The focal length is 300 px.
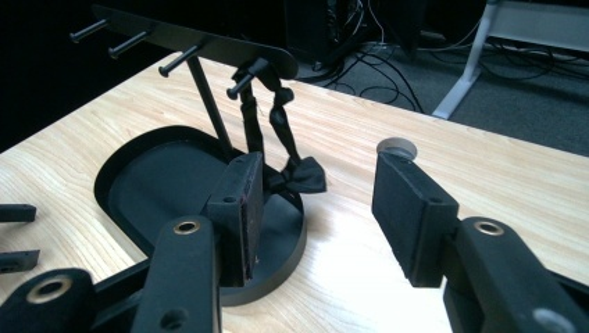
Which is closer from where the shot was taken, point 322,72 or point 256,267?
point 256,267

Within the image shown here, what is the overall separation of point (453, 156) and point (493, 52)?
1.77m

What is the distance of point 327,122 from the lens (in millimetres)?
443

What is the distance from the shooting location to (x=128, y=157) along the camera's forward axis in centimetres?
42.8

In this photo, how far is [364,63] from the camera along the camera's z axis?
1.79 metres

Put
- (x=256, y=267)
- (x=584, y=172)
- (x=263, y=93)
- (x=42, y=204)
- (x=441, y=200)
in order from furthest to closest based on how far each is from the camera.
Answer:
(x=263, y=93) → (x=42, y=204) → (x=584, y=172) → (x=256, y=267) → (x=441, y=200)

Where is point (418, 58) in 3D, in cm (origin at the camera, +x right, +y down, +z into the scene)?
(73.1, -62.9, 175.9)

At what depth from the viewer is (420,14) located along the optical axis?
1354 millimetres

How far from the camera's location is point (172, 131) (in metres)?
0.44

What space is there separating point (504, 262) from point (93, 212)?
0.44 meters

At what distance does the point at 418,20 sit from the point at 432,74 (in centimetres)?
36.5

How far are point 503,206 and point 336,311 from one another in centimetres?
20.6

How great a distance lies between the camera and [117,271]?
1.044ft

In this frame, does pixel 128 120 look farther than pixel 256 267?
Yes

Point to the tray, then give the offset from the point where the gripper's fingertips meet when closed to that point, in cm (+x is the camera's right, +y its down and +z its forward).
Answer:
(140, 182), offset (-21.4, 1.5, 29.1)

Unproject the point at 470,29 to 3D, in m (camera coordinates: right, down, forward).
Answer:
(0.964, -0.747, 1.638)

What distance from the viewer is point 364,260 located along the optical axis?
0.957 ft

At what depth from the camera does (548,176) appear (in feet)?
1.08
